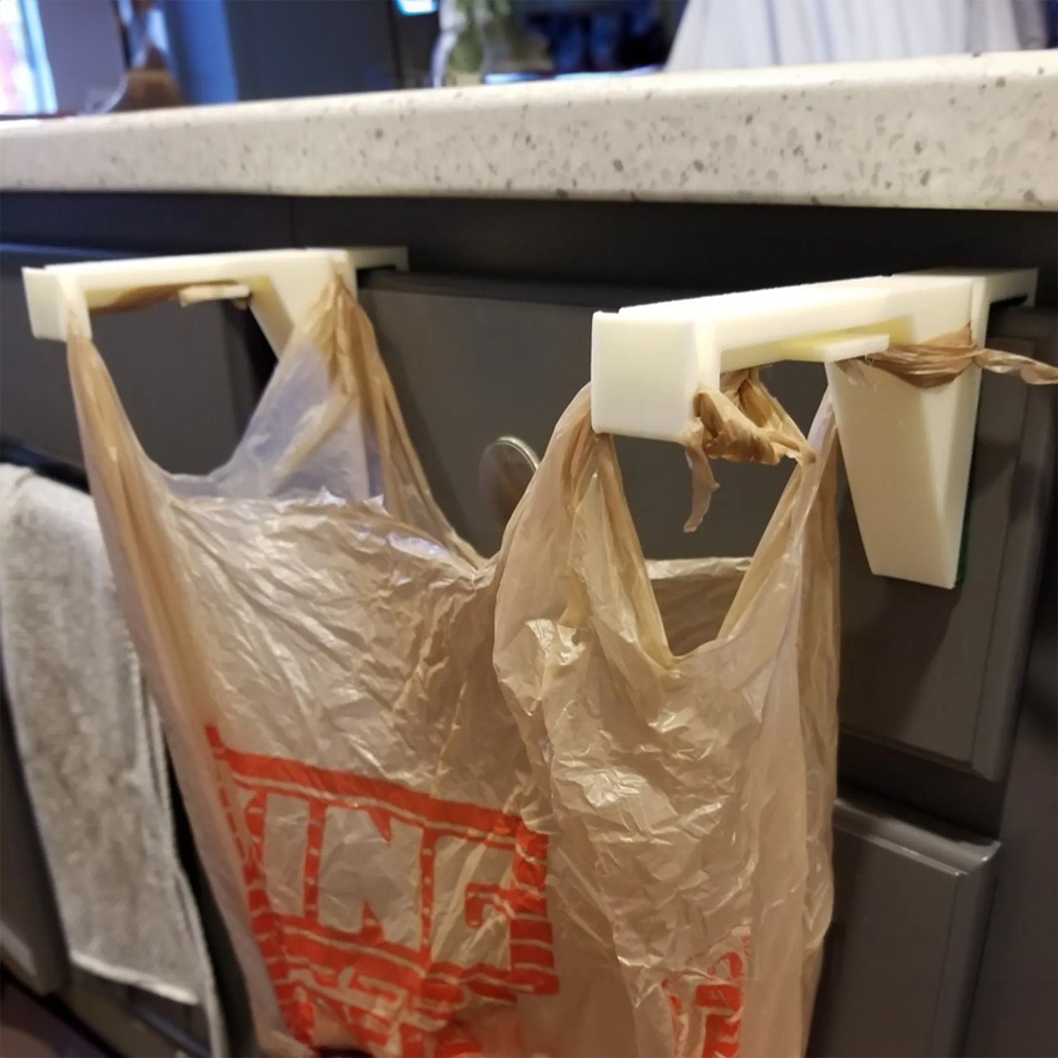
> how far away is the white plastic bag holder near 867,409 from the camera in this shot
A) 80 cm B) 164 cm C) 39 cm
C
